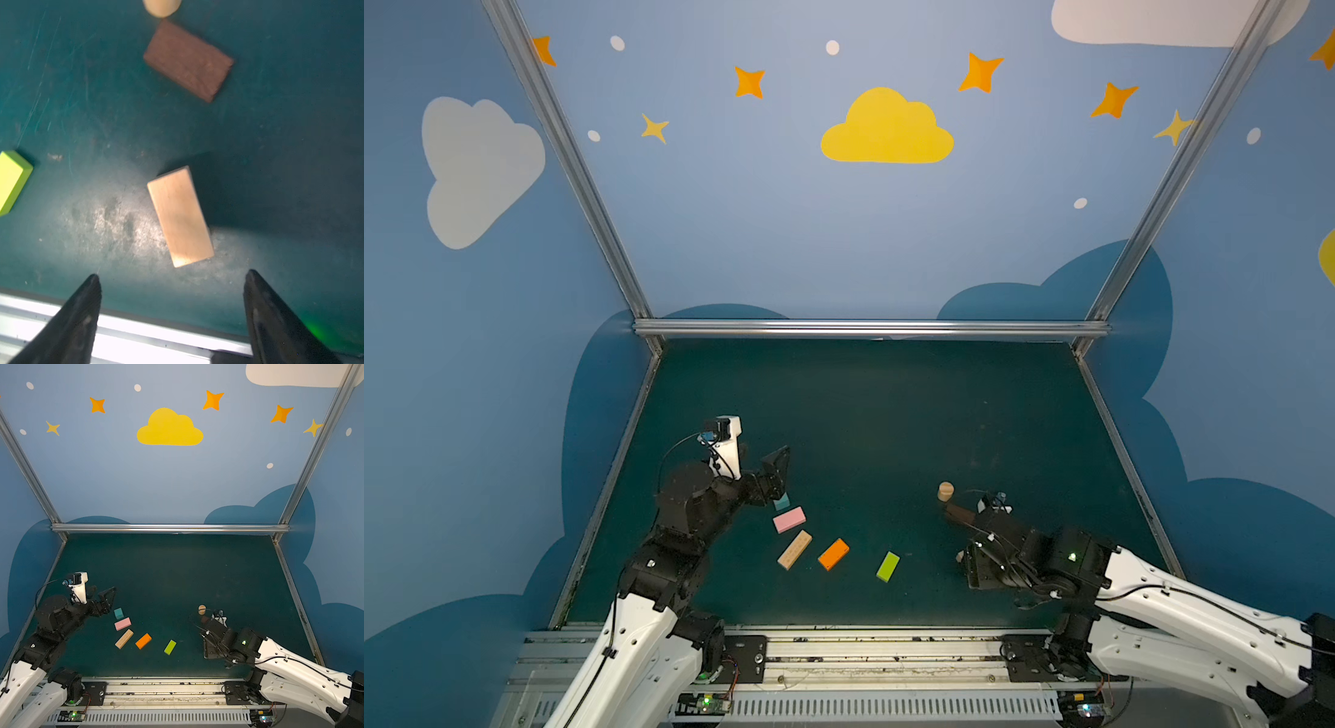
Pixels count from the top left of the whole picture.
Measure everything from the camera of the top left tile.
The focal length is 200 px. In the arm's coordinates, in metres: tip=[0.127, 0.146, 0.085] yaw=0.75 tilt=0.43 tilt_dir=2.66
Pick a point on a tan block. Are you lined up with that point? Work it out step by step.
Tan block: pixel (180, 216)
Going straight down, the gripper lands at: (175, 239)
Gap right in the picture ≈ 0.004 m
Gap up in the picture ≈ 0.016 m
Picture right, in the arm's axes = (cos(yaw), sin(yaw)) = (cos(0.75), sin(0.75)) = (0.732, 0.682)
Picture up, in the arm's axes = (-sin(yaw), cos(yaw)) = (-0.682, 0.732)
Move = gap right · picture right + gap up · picture up = 0.004 · (0.732, 0.682) + 0.016 · (-0.682, 0.732) = (-0.008, 0.014) m
New position = tip + move = (0.127, 0.146) + (-0.008, 0.014) = (0.119, 0.160) m
Distance to move = √((-0.008)² + 0.014²) = 0.016 m
Lined up (within 0.02 m)? 0.016 < 0.02, so yes
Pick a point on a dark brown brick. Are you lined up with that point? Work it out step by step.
Dark brown brick: pixel (188, 60)
Going straight down, the gripper lands at: (175, 239)
Gap right in the picture ≈ 0.007 m
Gap up in the picture ≈ 0.119 m
Picture right, in the arm's axes = (cos(yaw), sin(yaw)) = (cos(0.75), sin(0.75)) = (0.732, 0.682)
Picture up, in the arm's axes = (-sin(yaw), cos(yaw)) = (-0.682, 0.732)
Move = gap right · picture right + gap up · picture up = 0.007 · (0.732, 0.682) + 0.119 · (-0.682, 0.732) = (-0.076, 0.092) m
New position = tip + move = (0.127, 0.146) + (-0.076, 0.092) = (0.051, 0.238) m
Distance to move = √((-0.076)² + 0.092²) = 0.119 m
Lined up (within 0.02 m)? 0.119 ≥ 0.02, so no
